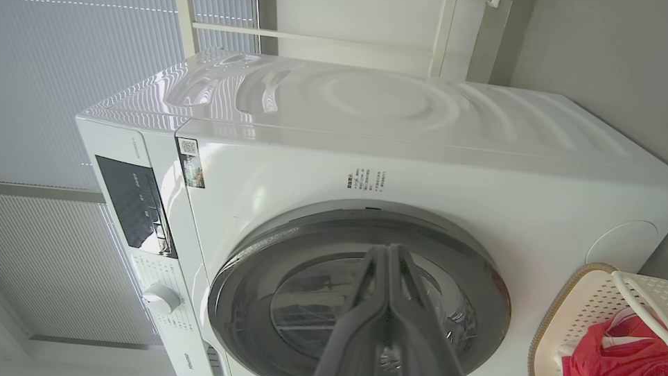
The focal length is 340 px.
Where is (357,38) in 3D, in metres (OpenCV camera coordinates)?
(0.070, -0.473, 1.080)

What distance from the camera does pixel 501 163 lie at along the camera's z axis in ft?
1.280

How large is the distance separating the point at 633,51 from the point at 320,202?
23.94 inches

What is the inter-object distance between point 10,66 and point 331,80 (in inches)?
48.63

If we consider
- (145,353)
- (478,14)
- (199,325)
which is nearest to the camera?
(199,325)

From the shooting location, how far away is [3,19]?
112.6cm

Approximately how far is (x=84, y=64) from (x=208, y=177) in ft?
3.518

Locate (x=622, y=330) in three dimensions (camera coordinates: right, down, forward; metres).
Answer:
(0.411, 0.204, 0.428)

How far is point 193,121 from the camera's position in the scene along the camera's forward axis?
43.6 centimetres

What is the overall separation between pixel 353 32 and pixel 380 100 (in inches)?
24.86

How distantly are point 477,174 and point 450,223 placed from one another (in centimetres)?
7.0

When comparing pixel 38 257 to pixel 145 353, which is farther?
pixel 145 353

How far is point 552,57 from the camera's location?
2.583ft

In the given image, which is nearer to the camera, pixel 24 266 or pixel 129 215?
pixel 129 215

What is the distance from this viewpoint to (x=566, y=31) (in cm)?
73.3

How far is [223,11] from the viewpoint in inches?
41.84

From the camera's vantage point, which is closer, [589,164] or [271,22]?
[589,164]

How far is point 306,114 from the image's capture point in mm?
475

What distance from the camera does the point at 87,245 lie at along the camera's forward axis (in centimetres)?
161.1

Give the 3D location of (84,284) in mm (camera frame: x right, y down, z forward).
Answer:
(-1215, 470, 1752)

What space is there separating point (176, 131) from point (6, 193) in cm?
156.2

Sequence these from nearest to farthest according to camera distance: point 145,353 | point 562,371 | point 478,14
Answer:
point 562,371
point 478,14
point 145,353

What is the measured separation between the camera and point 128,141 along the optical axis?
435mm
